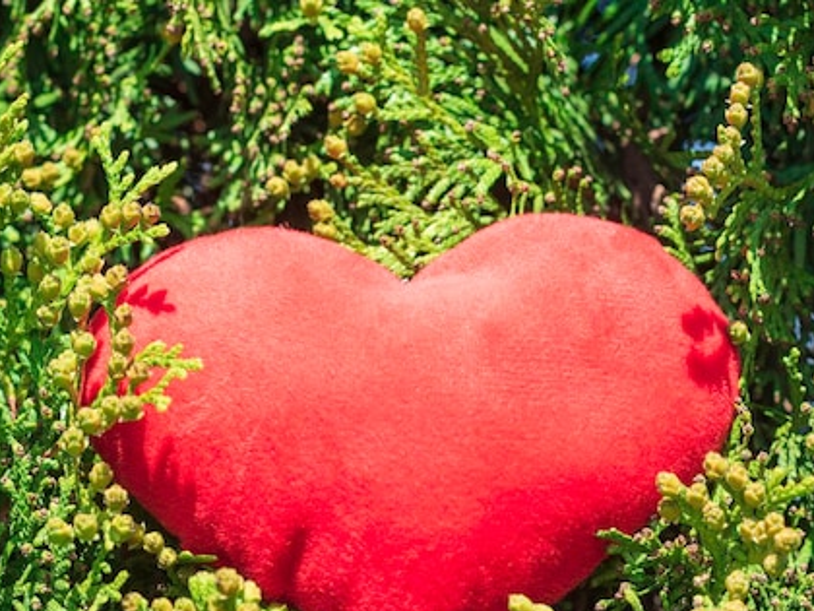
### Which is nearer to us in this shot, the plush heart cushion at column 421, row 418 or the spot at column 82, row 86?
plush heart cushion at column 421, row 418

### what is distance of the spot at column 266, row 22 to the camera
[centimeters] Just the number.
72.4

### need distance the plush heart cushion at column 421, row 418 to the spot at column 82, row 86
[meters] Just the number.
0.184

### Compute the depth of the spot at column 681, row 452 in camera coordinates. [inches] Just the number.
25.4

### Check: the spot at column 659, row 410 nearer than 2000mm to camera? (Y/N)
Y

